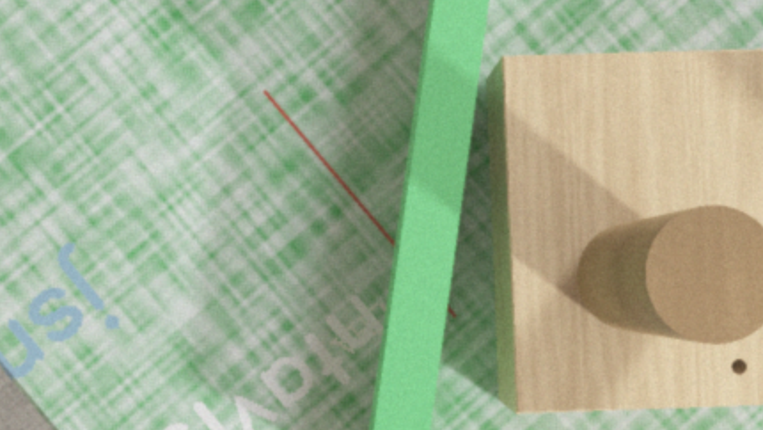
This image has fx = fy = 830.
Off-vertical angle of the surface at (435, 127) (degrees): 90
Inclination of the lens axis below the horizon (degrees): 85
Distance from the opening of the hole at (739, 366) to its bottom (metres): 0.007
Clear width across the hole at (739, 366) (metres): 0.004
